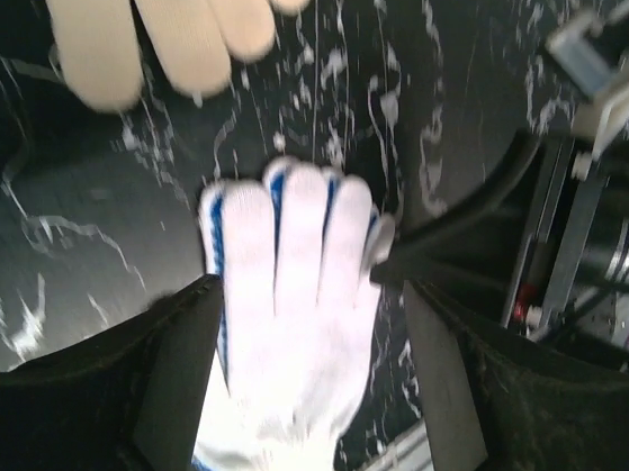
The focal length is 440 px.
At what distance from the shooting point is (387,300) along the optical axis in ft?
1.02

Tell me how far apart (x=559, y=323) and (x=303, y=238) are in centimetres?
35.1

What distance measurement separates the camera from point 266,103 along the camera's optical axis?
0.23 metres

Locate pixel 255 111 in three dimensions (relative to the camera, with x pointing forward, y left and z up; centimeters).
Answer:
(22.7, 3.0, 6.4)

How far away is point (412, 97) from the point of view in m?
0.28

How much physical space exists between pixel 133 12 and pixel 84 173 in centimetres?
7.2

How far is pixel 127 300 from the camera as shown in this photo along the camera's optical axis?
0.21 metres

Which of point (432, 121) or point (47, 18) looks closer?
point (47, 18)

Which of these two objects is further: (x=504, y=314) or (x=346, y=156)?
(x=346, y=156)

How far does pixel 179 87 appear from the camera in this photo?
199 mm

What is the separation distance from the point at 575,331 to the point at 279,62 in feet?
1.37

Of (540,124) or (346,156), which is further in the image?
(540,124)

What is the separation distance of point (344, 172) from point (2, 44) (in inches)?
6.83

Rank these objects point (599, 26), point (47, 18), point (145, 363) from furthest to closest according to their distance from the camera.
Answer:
point (599, 26) → point (47, 18) → point (145, 363)

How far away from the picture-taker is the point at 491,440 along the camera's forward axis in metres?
0.07

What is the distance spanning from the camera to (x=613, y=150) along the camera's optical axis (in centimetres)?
20.8

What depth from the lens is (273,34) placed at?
219 millimetres

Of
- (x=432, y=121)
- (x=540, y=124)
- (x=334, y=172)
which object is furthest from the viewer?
(x=540, y=124)

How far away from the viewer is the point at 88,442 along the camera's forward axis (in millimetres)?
63

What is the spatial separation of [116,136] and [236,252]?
79mm

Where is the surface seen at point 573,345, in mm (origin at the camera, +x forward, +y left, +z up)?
(443, -262, -111)

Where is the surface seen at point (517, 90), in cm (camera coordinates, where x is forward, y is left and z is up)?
(33.6, -15.6, 11.2)

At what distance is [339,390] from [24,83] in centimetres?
23.4
